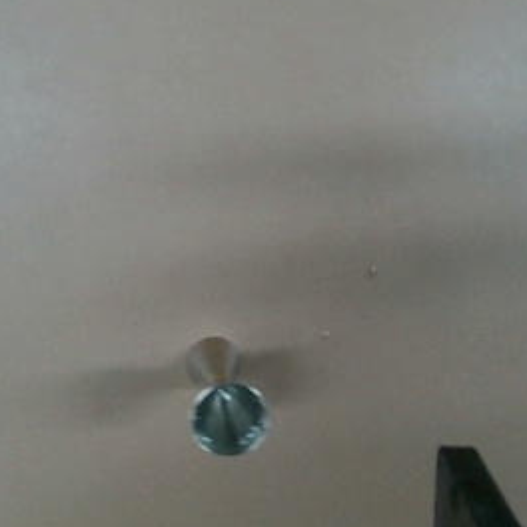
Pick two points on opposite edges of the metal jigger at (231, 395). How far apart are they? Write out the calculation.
Actual span ~ 4.2 cm
Edges: (196, 398), (262, 394)
Span in the image = sqrt((262 - 196)**2 + (398 - 394)**2) = 66 px
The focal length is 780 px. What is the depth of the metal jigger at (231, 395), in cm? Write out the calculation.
Distance = focal length * actual span / span in the image = 780 * 4.2 / 66 = 49.6 cm
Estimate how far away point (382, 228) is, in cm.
60.4
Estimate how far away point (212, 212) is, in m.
0.58
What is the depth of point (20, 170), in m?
0.56
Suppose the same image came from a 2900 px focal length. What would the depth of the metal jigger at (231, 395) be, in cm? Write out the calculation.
Distance = focal length * actual span / span in the image = 2900 * 4.2 / 66 = 184.5 cm
